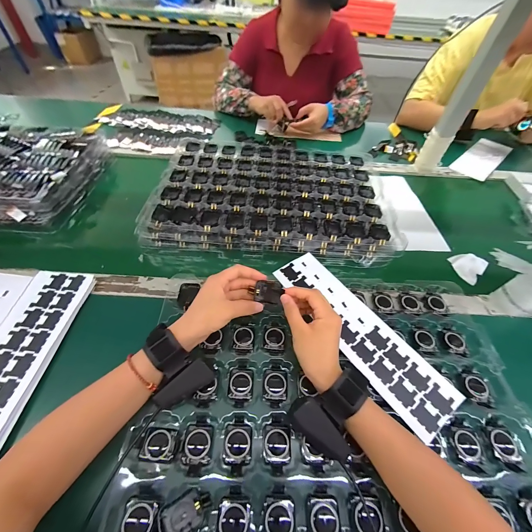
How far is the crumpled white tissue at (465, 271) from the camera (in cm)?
49.5
